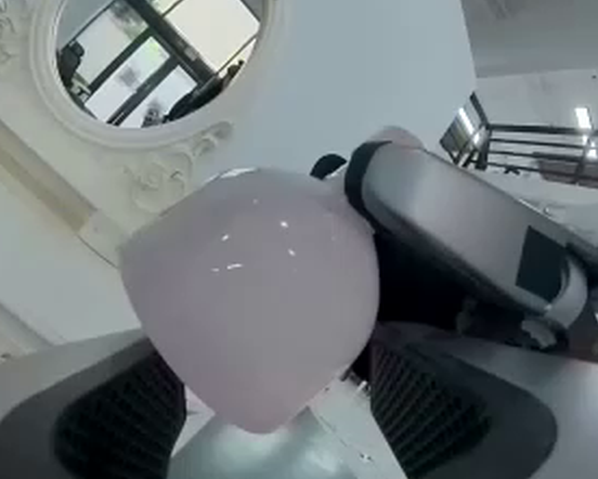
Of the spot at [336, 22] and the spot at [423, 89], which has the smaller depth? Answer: spot at [336, 22]
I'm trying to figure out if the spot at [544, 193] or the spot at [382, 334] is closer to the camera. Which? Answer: spot at [382, 334]
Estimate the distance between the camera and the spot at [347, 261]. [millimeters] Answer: 85
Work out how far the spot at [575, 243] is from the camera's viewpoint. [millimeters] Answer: 99
